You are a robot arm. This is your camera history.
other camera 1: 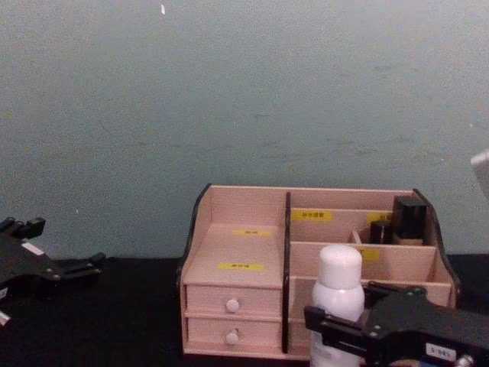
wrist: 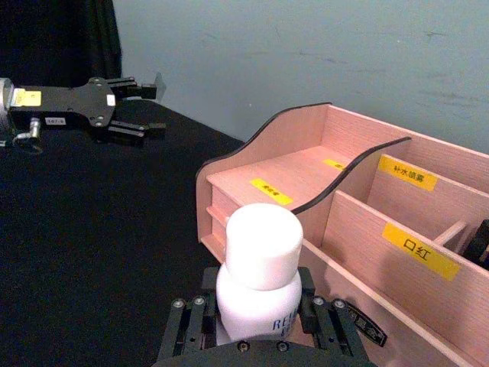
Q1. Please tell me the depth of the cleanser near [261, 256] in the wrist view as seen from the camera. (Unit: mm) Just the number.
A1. 116

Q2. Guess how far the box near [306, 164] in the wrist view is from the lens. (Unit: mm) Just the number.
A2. 342

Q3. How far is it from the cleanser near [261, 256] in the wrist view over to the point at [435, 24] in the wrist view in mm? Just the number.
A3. 353

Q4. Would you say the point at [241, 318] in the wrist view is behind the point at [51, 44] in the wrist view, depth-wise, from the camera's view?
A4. No.

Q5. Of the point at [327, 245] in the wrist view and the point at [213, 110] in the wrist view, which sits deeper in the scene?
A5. point at [213, 110] in the wrist view

